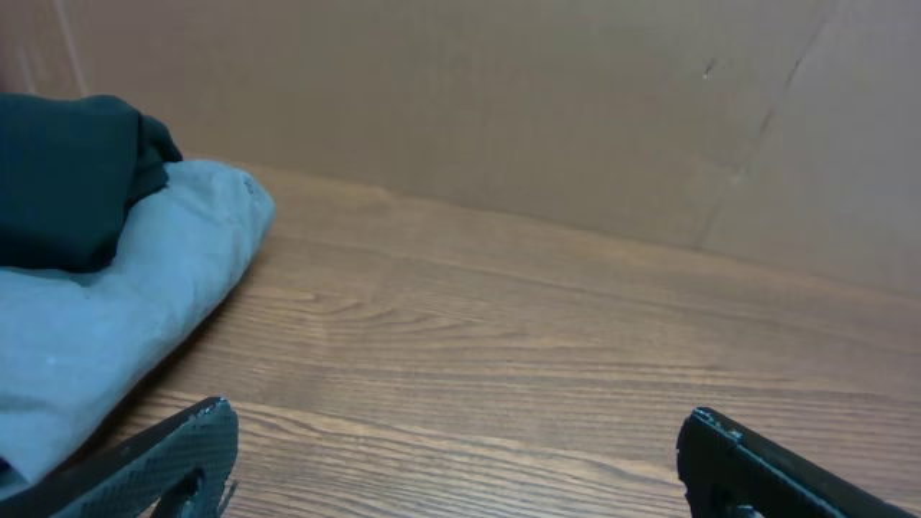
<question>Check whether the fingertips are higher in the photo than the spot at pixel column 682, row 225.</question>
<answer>no</answer>
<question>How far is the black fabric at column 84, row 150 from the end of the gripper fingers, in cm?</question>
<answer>29.2 cm</answer>
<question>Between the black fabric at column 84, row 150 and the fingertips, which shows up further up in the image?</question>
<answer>the black fabric at column 84, row 150</answer>
